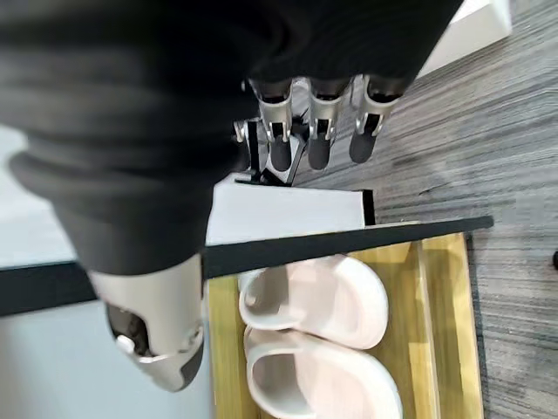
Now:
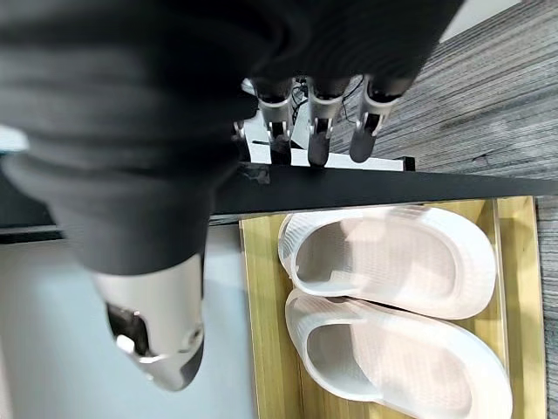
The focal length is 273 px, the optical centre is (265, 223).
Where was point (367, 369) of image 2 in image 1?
[306, 393]
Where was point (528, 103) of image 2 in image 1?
[463, 147]
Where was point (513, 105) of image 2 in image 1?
[451, 148]
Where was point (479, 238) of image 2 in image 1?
[375, 286]
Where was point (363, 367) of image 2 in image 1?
[303, 391]
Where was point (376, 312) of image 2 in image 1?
[310, 342]
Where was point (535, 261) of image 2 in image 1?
[466, 288]
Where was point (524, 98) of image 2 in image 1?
[459, 143]
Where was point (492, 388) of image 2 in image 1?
[386, 408]
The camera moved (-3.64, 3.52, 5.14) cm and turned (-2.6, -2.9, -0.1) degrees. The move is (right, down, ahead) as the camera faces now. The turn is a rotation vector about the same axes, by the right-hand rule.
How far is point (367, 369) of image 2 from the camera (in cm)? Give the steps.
In image 1: (306, 393)
Lens distortion: small
Corrected for the turn = (306, 393) rotated by (2.6, 2.9, 0.1) degrees = (319, 378)
Disparity in x = 319 − 367 = -48 px
Pixels from centre = 319 − 265 = 54 px
Depth = (focal length × move right − pixels from centre × move ahead) / disparity = (273 × (-3.64) − 54 × 5.14) / (-48) = (-993.72 − 277.56) / (-48) = -1271.28 / (-48) = 26.5 cm
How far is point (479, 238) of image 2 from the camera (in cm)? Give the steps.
In image 1: (375, 286)
Lens distortion: small
Corrected for the turn = (375, 286) rotated by (2.6, 2.9, 0.1) degrees = (390, 275)
Disparity in x = 390 − 479 = -89 px
Pixels from centre = 390 − 265 = 125 px
Depth = (focal length × move right − pixels from centre × move ahead) / disparity = (273 × (-3.64) − 125 × 5.14) / (-89) = (-993.72 − 642.5) / (-89) = -1636.22 / (-89) = 18.4 cm
